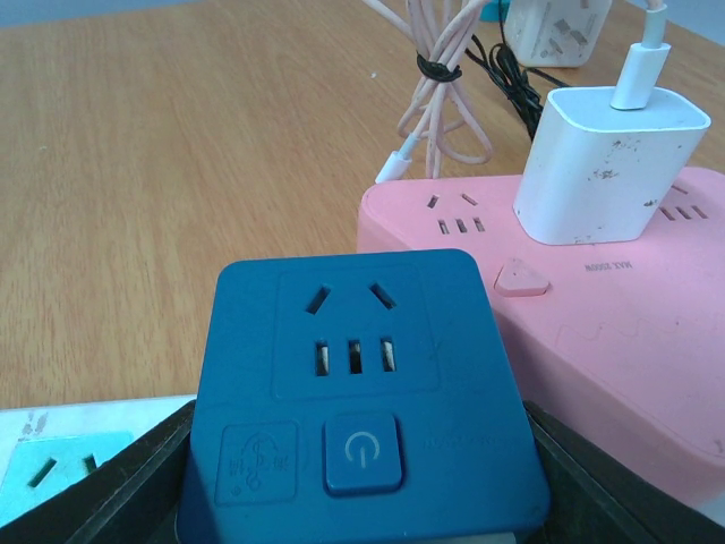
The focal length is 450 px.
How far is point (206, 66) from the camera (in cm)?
34.5
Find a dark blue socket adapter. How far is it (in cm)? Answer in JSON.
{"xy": [360, 416], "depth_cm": 7.6}
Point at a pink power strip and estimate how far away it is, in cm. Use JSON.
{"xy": [613, 328], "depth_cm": 12.5}
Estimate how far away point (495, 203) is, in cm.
16.1
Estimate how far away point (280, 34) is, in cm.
38.4
